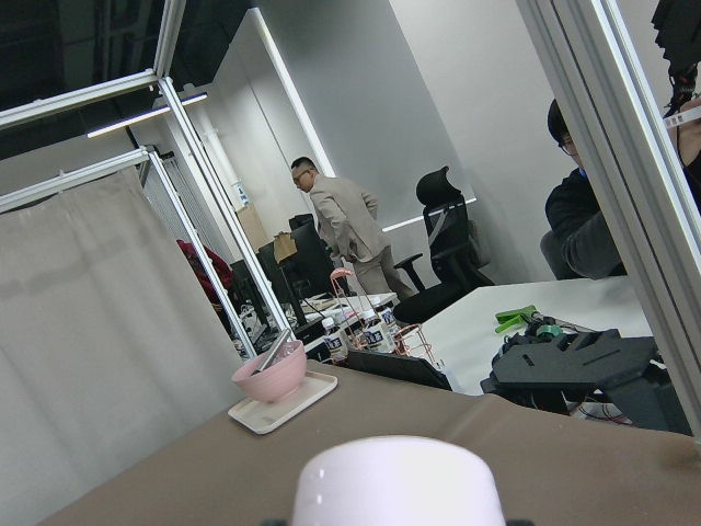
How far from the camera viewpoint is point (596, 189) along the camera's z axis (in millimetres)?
440

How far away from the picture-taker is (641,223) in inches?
16.58

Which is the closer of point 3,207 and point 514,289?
point 514,289

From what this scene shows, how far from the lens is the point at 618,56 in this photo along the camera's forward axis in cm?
38.5

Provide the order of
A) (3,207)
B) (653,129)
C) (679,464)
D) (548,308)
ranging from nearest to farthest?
(653,129), (679,464), (548,308), (3,207)

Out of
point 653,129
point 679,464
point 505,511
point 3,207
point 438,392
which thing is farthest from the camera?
point 3,207

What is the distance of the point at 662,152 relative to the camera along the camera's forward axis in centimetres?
39.3

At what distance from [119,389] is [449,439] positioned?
4.894ft

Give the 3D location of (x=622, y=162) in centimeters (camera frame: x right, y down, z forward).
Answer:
(22.0, -8.0, 41.1)

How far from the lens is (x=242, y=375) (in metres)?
1.310

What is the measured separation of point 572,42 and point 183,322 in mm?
1805

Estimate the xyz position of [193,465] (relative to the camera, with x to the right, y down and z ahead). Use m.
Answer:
(-0.346, 0.445, 1.105)

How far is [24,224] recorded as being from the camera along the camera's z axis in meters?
1.780

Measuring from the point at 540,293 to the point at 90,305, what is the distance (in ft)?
5.047

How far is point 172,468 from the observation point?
1.145 metres

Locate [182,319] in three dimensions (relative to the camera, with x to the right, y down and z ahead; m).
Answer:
(-0.654, 0.224, 1.955)

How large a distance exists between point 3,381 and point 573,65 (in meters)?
1.921

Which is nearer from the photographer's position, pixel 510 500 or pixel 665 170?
pixel 665 170

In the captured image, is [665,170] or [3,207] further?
[3,207]

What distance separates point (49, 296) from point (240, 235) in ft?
2.735

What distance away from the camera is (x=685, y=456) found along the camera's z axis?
49.0 centimetres

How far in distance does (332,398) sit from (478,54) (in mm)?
2401

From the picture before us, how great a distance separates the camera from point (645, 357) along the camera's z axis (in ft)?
2.151
